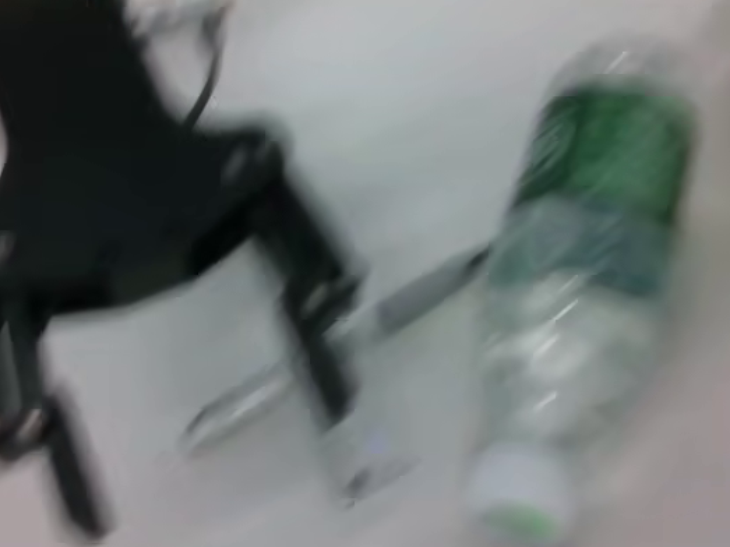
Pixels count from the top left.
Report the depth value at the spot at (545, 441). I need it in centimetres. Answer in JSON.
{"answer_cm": 24.5}

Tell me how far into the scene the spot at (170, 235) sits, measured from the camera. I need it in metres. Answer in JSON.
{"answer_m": 0.216}

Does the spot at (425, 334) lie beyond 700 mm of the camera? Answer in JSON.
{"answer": false}

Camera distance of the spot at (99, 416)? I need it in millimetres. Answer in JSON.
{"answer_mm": 353}

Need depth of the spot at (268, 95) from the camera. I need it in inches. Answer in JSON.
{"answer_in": 17.7}

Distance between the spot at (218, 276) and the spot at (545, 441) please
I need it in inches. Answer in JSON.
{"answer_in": 7.3}

